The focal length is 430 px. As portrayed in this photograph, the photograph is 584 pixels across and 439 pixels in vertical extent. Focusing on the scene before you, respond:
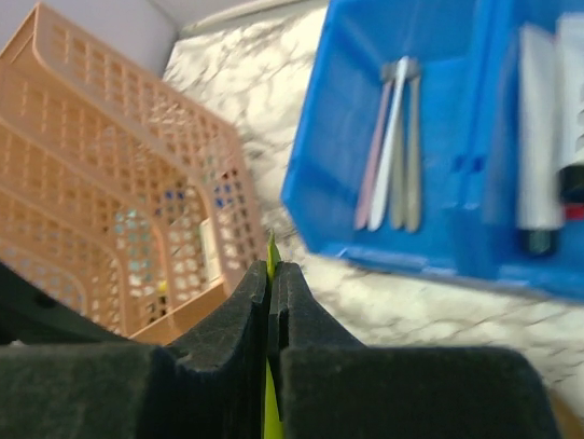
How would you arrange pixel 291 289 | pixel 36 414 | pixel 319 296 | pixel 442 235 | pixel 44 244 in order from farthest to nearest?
pixel 44 244
pixel 319 296
pixel 442 235
pixel 291 289
pixel 36 414

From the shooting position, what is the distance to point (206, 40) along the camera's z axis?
726mm

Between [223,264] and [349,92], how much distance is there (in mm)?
210

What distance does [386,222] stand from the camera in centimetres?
41.6

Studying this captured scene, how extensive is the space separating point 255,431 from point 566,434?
0.29m

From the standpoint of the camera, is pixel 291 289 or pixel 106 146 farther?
pixel 106 146

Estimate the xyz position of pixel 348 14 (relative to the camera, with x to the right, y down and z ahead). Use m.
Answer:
(0.054, -0.194, 0.400)

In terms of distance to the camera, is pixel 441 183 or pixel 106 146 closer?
pixel 441 183

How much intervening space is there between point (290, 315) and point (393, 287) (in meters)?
0.32

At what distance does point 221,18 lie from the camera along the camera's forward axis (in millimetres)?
722

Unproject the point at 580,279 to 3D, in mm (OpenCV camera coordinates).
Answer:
(183, 38, 266)

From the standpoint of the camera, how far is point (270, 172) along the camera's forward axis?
0.54 m

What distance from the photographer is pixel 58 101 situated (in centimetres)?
46.6

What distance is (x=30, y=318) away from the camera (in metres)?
0.19

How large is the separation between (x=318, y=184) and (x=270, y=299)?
0.931 ft

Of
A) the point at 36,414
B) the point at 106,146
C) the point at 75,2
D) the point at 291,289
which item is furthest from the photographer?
the point at 75,2

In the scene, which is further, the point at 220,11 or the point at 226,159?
the point at 220,11

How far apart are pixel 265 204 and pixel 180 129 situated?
0.13 meters

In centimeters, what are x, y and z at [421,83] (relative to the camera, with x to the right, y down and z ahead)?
(13.4, -14.1, 43.6)

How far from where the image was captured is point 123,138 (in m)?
0.53

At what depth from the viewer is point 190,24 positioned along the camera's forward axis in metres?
0.79

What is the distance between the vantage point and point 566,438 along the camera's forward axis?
10.63 inches

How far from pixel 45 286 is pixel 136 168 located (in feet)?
0.78
